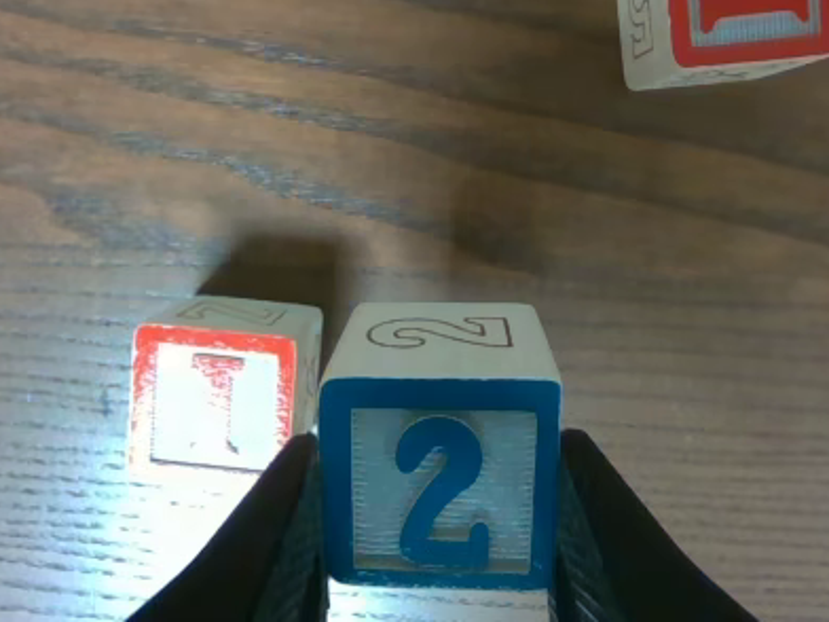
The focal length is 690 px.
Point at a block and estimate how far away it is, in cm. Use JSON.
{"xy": [440, 388], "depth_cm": 8.2}
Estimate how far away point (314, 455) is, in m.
0.09
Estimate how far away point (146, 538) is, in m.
0.16
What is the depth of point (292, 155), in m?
0.15
